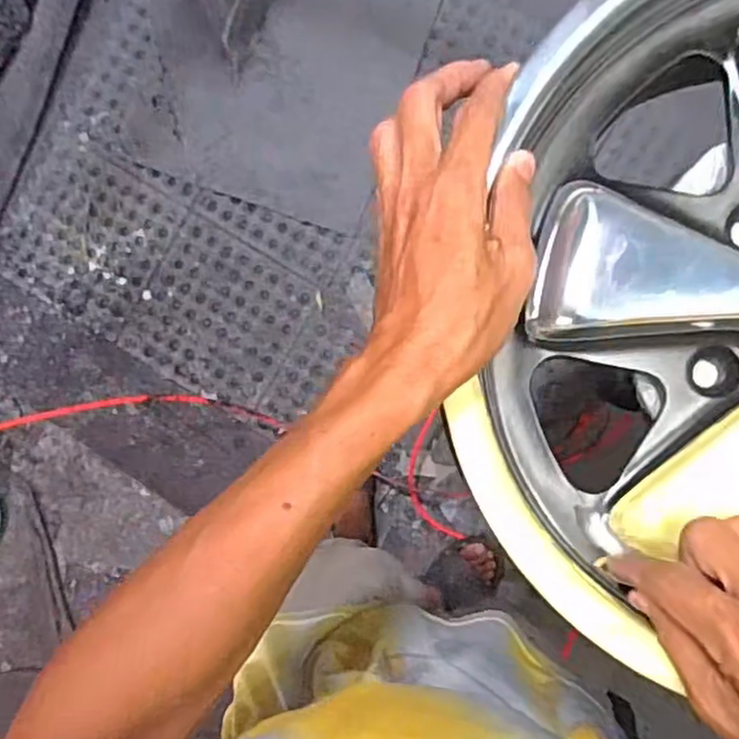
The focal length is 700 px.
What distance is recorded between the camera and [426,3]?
4.455ft

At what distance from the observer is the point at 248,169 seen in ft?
4.378

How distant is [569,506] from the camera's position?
0.384m

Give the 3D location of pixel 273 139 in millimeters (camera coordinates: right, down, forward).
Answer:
(-179, -400, 1333)

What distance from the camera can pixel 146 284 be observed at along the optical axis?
4.426ft

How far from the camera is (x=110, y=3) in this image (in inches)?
54.62

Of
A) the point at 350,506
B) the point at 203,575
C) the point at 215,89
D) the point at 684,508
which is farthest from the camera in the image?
the point at 215,89

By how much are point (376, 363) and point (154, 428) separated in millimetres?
1064

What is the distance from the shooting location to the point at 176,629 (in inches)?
11.32

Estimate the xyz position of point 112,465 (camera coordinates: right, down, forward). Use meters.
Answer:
(-0.505, 0.193, 1.319)

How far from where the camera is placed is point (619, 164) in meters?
0.467

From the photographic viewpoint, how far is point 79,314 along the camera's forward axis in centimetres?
134.3

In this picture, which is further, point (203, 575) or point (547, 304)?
point (547, 304)

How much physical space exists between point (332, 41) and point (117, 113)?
419mm

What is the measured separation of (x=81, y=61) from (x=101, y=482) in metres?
0.795

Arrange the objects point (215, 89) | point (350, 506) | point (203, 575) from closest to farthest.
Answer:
point (203, 575), point (350, 506), point (215, 89)

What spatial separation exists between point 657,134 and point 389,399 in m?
0.267

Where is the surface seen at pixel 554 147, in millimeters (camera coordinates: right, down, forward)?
(97, -113, 399)

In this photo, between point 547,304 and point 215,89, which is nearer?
point 547,304

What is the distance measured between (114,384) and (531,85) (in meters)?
1.125

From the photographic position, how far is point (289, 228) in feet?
4.401

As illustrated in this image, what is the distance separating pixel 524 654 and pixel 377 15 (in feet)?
3.756
